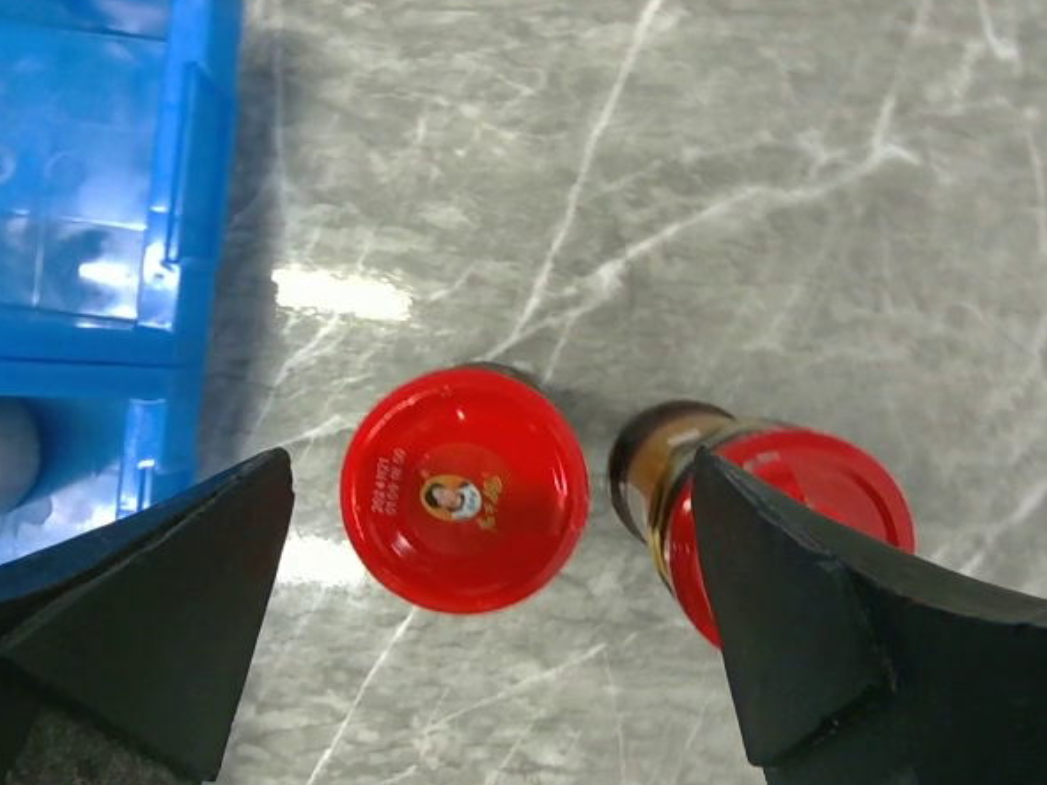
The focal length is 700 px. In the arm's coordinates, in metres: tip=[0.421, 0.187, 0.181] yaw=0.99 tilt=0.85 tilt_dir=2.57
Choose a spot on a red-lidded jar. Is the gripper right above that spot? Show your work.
Red-lidded jar: at (465, 477)
Spot straight below the gripper: (494, 450)
Offset right in the picture ≈ -0.008 m
Offset up in the picture ≈ -0.008 m
Picture right, in the arm's axes = (cos(yaw), sin(yaw)) = (cos(0.99), sin(0.99)) = (0.549, 0.836)
Picture up, in the arm's axes = (-sin(yaw), cos(yaw)) = (-0.836, 0.549)
Move = offset right * picture right + offset up * picture up = -0.008 * (0.549, 0.836) + (-0.008) * (-0.836, 0.549) = (0.002, -0.011) m
New position = tip + move = (0.421, 0.187) + (0.002, -0.011) = (0.423, 0.176) m
Length of the move = sqrt(0.002^2 + (-0.011)^2) = 0.011 m
Lined up (within 0.02 m)? 0.011 < 0.02, so yes
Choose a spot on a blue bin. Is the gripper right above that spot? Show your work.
Blue bin: at (85, 73)
Spot straight below the gripper: (494, 450)
Offset right in the picture ≈ -0.189 m
Offset up in the picture ≈ 0.153 m
Picture right, in the arm's axes = (cos(yaw), sin(yaw)) = (cos(0.99), sin(0.99)) = (0.549, 0.836)
Picture up, in the arm's axes = (-sin(yaw), cos(yaw)) = (-0.836, 0.549)
Move = offset right * picture right + offset up * picture up = -0.189 * (0.549, 0.836) + 0.153 * (-0.836, 0.549) = (-0.232, -0.074) m
New position = tip + move = (0.421, 0.187) + (-0.232, -0.074) = (0.189, 0.113) m
Length of the move = sqrt((-0.232)^2 + (-0.074)^2) = 0.244 m
Lined up (within 0.02 m)? 0.244 >= 0.02, so no
